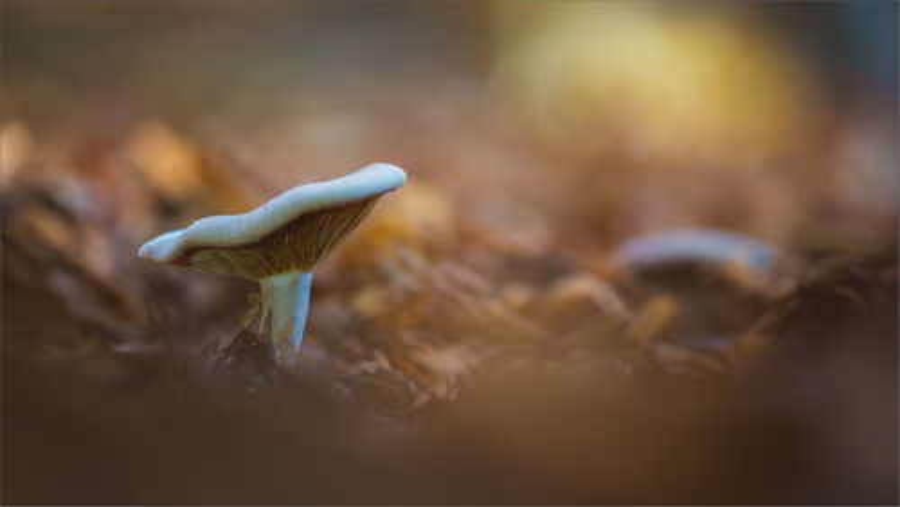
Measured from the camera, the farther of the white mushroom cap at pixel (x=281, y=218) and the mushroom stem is the mushroom stem.
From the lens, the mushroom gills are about 18.4 cm away.
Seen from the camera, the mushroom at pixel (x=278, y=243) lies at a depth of 18.1 cm.
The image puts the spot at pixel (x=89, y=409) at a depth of 13.5 cm.
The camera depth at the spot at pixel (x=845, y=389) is 14.5 cm.
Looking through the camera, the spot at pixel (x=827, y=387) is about 14.6 cm away.
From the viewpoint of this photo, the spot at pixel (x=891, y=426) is 13.9 cm away.
